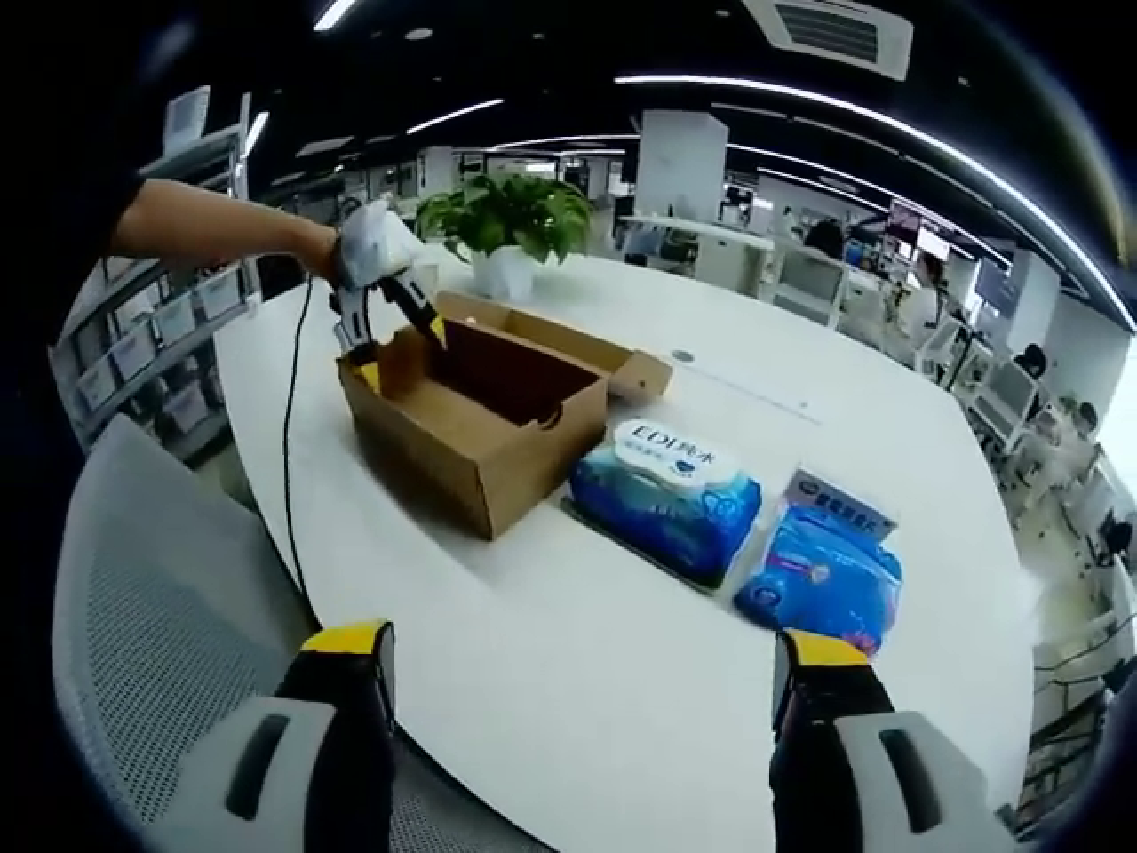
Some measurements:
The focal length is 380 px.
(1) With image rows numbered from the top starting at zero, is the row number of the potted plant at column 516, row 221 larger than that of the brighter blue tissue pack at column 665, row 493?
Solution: no
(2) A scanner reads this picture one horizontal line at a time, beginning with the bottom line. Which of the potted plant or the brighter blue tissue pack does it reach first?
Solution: the brighter blue tissue pack
